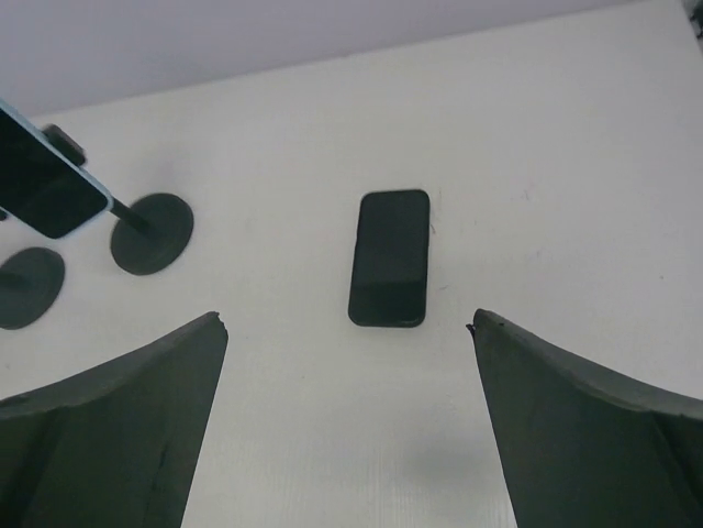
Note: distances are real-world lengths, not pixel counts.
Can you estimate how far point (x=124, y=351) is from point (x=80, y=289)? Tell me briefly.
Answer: Estimated: 12.2 cm.
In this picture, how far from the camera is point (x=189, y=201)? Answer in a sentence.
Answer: It's roughly 55.1 cm from the lens.
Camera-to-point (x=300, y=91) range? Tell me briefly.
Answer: About 58.4 cm from the camera.
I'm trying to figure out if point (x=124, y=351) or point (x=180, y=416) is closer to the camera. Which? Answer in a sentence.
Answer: The nearer one is point (x=180, y=416).
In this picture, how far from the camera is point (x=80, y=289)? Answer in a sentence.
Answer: I'd estimate 53.6 cm.
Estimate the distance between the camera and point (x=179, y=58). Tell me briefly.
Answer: Roughly 60.9 cm.
